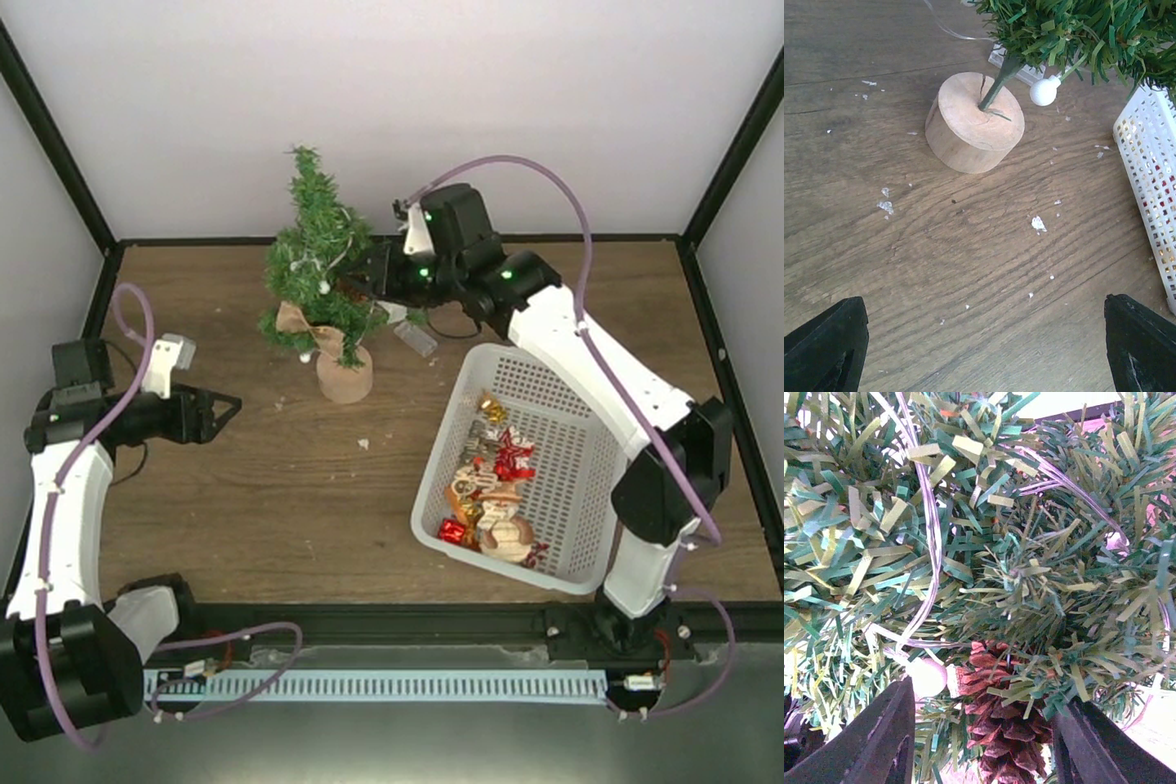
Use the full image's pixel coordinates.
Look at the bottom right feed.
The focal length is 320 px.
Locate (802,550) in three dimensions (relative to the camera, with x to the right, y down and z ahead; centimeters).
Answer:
(-3.8, -0.8, 7.0)

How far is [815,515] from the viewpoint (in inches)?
2.67

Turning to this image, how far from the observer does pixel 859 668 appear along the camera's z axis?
125 mm

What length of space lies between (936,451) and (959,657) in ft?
0.257

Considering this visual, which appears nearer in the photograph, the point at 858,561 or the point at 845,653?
the point at 858,561

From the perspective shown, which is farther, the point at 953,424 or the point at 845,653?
the point at 845,653

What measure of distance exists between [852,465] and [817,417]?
0.014 meters

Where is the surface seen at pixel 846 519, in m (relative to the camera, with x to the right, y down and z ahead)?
(-0.030, -0.015, 0.072)

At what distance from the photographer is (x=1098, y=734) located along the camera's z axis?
0.062 m

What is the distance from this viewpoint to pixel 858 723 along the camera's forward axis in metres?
0.067

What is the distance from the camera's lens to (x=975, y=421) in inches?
3.09

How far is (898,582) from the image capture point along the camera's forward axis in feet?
0.291

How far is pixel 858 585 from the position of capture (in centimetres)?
8.1

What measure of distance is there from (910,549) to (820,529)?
0.077 ft

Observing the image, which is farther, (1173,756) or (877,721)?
(1173,756)

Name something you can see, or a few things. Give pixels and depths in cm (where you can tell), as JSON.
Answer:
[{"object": "white bead", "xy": [926, 674], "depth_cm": 12.6}, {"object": "green branches", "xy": [1075, 580]}, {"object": "brown pine cone", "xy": [1005, 715]}]

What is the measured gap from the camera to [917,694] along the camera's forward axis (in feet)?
0.432

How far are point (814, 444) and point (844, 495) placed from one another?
0.017 m
